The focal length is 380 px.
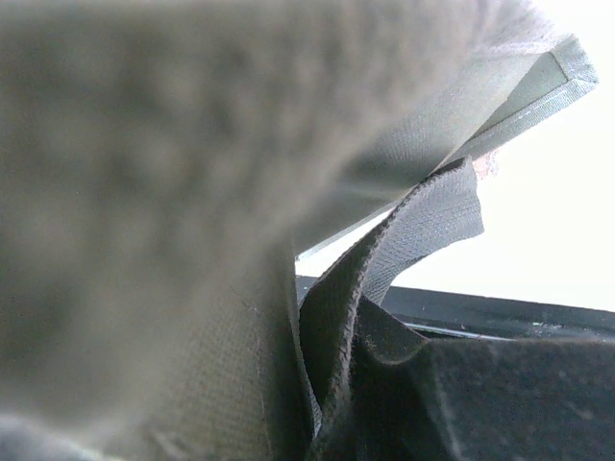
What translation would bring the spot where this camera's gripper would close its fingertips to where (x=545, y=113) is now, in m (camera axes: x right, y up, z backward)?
(0.146, 0.092, -0.083)

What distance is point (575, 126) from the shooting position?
228 millimetres

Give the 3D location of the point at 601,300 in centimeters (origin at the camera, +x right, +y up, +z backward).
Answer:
(18.8, -4.2, -24.3)

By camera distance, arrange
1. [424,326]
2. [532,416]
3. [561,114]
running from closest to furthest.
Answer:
[532,416], [561,114], [424,326]

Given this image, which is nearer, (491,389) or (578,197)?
(491,389)

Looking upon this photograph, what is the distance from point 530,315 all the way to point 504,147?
11.9cm

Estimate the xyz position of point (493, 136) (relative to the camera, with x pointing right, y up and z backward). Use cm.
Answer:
(11.8, 6.5, -24.7)

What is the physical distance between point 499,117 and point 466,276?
113mm

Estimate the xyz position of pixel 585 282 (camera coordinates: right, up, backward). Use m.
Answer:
(0.179, -0.031, -0.245)

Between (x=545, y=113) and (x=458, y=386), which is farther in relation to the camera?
(x=545, y=113)

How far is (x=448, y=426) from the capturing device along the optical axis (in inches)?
1.28

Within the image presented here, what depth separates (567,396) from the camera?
1.22 inches

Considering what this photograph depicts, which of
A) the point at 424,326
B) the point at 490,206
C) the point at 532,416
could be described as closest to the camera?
the point at 532,416

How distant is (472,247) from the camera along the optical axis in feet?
0.89

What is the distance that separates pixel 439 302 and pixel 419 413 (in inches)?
10.53

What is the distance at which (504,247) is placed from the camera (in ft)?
0.86

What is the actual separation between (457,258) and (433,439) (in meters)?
0.26

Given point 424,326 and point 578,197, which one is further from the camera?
point 424,326

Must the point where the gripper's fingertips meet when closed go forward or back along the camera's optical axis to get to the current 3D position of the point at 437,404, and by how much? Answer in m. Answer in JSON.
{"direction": "back", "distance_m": 0.115}

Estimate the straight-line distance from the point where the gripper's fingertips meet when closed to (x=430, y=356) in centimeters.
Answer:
11.4

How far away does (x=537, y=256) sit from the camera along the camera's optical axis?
0.25m

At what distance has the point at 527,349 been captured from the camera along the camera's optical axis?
0.110ft

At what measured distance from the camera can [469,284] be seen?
27.9 cm

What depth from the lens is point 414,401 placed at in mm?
42

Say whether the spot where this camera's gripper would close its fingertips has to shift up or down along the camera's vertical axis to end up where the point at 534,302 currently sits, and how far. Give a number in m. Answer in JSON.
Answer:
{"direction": "down", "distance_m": 0.031}

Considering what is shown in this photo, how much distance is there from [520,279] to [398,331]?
0.22 metres
